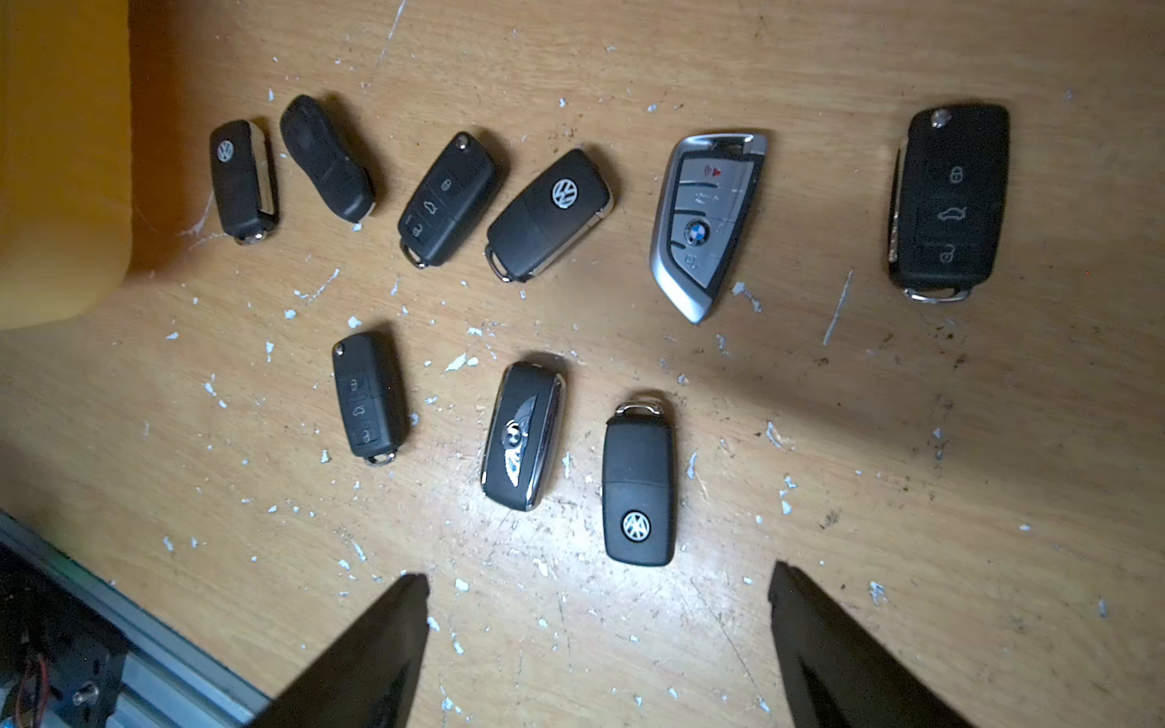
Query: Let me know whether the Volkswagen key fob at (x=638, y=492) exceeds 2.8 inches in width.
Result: no
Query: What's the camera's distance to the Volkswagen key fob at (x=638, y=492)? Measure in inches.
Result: 7.1
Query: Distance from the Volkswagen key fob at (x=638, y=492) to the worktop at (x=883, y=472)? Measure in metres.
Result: 0.104
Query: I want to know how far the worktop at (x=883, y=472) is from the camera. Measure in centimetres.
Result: 17.2
